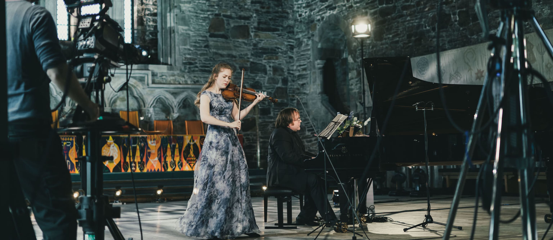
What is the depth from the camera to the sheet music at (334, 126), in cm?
491.8
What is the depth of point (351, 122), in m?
6.102
